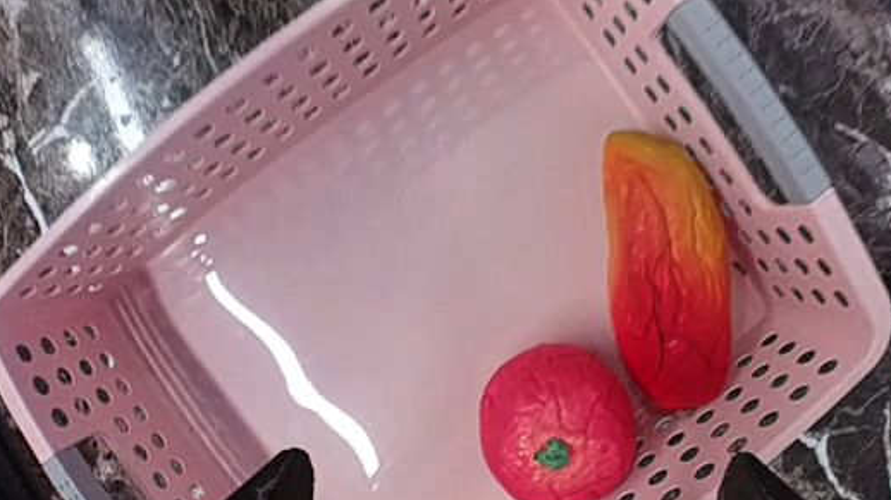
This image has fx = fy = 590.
- Find the pink basket. Give the pixel, then the depth in centimetres. Not visible? Then just say "N/A".
- (x=411, y=0), 20.0 cm
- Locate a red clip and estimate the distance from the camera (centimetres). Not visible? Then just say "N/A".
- N/A
- Sideways adjustment for the round red fruit seen at (x=558, y=426)? Not visible? Then just say "N/A".
- right: 1.4 cm
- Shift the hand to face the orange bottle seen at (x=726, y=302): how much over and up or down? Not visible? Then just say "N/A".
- N/A
